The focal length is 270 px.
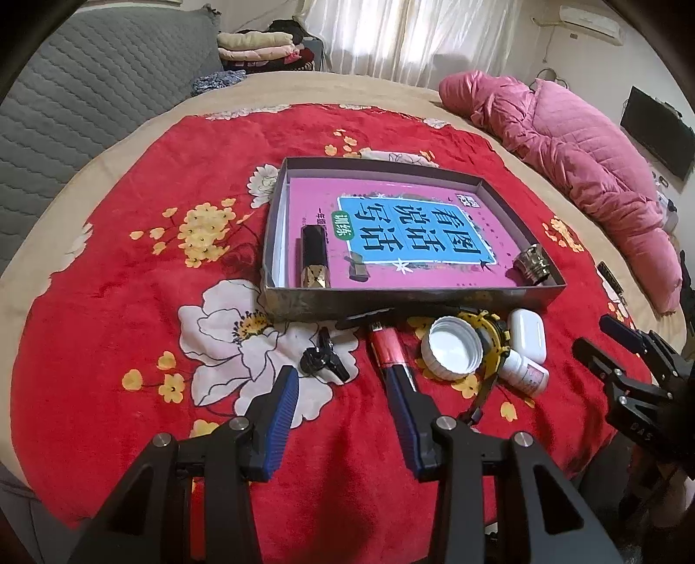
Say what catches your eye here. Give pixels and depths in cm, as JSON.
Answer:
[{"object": "black-gold lipstick", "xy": [314, 256], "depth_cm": 20.4}, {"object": "small white bottle", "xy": [524, 371], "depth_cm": 17.3}, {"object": "white cap", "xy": [452, 347], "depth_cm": 20.1}, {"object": "red tube", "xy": [389, 347], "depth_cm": 19.3}, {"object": "brass knob", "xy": [533, 260], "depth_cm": 22.7}, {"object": "yellow-black watch", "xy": [493, 343], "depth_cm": 18.4}]

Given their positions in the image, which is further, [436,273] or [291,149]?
[291,149]

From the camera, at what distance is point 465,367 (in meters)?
0.192

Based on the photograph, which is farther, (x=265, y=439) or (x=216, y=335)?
(x=216, y=335)

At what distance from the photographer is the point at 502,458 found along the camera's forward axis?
6.1 cm

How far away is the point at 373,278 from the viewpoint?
0.744 feet

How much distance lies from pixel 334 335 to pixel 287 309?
41mm

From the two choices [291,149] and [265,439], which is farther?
[291,149]

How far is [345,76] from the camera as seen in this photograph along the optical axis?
3.712ft

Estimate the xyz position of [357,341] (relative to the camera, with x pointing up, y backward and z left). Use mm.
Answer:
(-29, -202, -10)

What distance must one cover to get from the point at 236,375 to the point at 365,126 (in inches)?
20.33

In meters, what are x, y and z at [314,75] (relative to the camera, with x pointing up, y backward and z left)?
(1.242, -1.051, 0.162)

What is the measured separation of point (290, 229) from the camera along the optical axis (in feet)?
0.836

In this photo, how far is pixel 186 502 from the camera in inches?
2.05

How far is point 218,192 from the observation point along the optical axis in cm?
28.0

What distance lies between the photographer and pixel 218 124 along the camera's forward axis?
17.22 inches

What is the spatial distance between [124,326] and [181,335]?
60mm

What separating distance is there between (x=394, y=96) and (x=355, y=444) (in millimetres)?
1190
